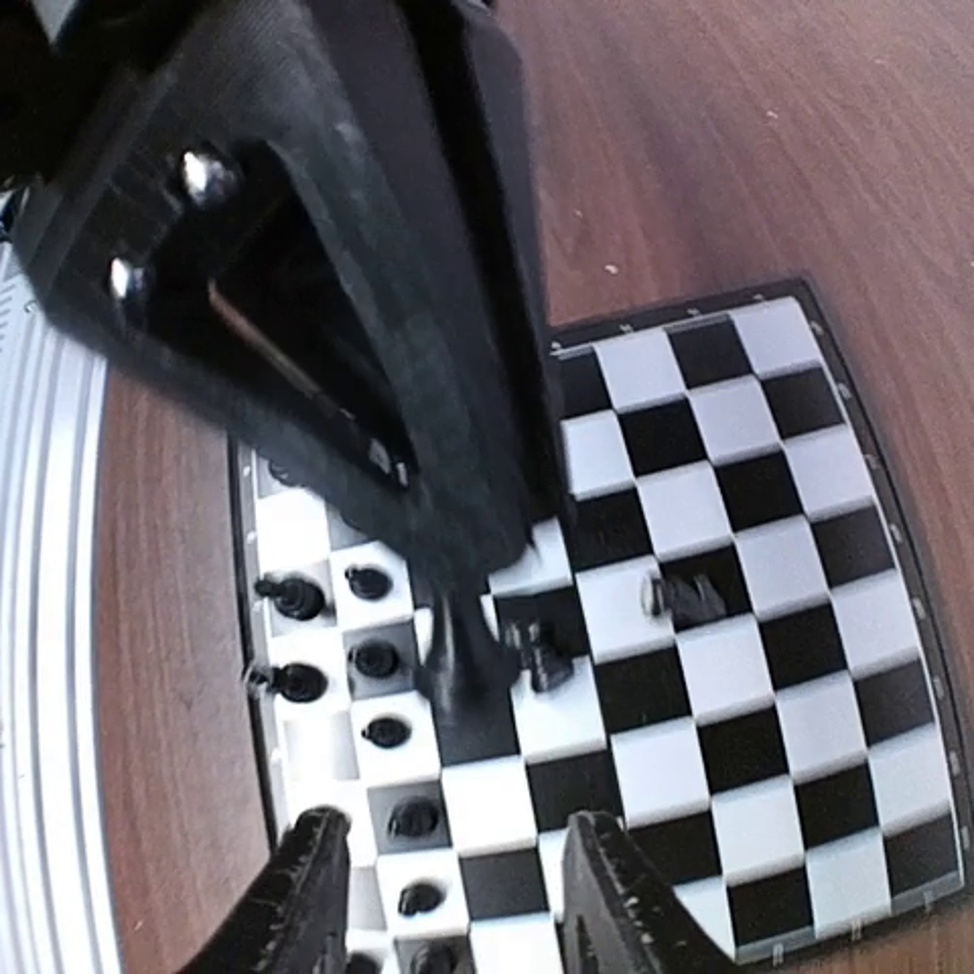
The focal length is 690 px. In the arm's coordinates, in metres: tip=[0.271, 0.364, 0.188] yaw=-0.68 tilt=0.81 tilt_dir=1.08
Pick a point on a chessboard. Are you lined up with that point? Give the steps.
Chessboard: pixel (770, 745)
Spot straight below the gripper: (540, 784)
Offset right in the image ≈ 0.086 m
Offset up in the image ≈ 0.008 m
Image right, in the arm's axes = (cos(yaw), sin(yaw)) = (cos(-0.68), sin(-0.68)) = (0.778, -0.629)
Image up, in the arm's axes = (-sin(yaw), cos(yaw)) = (0.629, 0.778)
Move = offset right × image right + offset up × image up = 0.086 × (0.778, -0.629) + 0.008 × (0.629, 0.778) = (0.072, -0.048) m
Goal = tip + move = (0.271, 0.364) + (0.072, -0.048) = (0.343, 0.316) m
Distance to move = √(0.072² + (-0.048)²) = 0.087 m
Lined up (within 0.02 m)? 0.087 ≥ 0.02, so no
